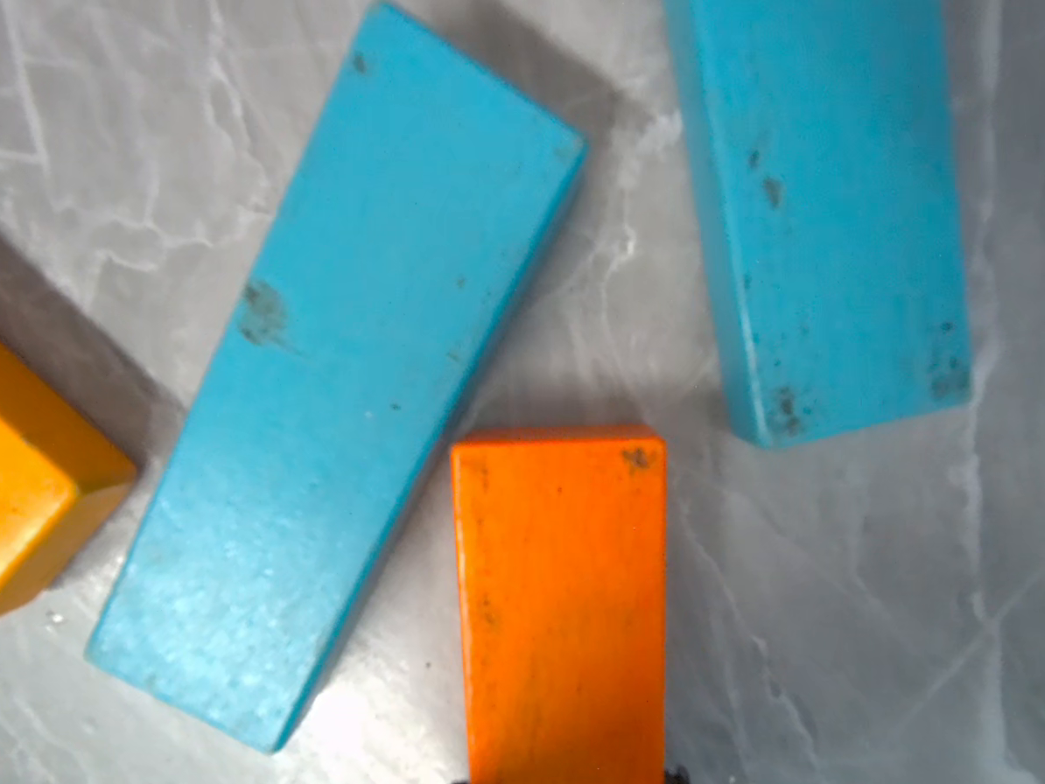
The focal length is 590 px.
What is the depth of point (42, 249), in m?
0.086
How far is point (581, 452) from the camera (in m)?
0.081
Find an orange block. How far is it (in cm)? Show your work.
Position in the image: (558, 495)
Endpoints: (467, 721), (663, 721)
Apparent size = 663 - 467 = 196 px
Actual size ≈ 2.8 cm
Depth = focal length × actual size / apparent size = 590 × 2.8 / 196 = 8.4 cm
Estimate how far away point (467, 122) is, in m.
0.073
